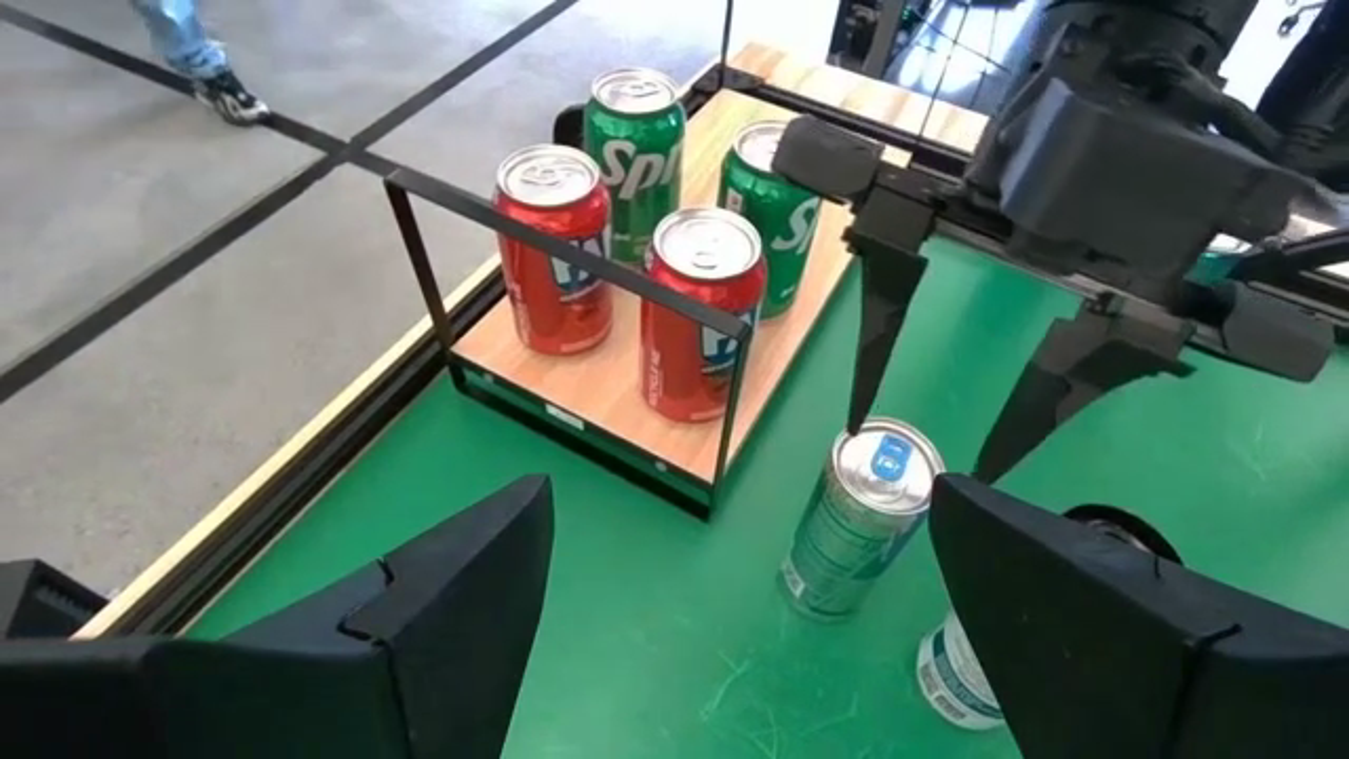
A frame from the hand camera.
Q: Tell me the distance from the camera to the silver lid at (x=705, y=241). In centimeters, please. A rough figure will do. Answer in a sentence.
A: The silver lid at (x=705, y=241) is at a depth of 35 cm.
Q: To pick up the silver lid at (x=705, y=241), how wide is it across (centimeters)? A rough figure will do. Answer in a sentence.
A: The silver lid at (x=705, y=241) is approximately 6 cm in width.
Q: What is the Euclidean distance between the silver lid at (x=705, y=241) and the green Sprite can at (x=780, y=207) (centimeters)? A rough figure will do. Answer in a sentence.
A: From the silver lid at (x=705, y=241) to the green Sprite can at (x=780, y=207) it is 7 cm.
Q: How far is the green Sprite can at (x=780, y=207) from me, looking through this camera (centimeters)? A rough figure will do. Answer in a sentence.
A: From the lens, the green Sprite can at (x=780, y=207) is about 40 cm away.
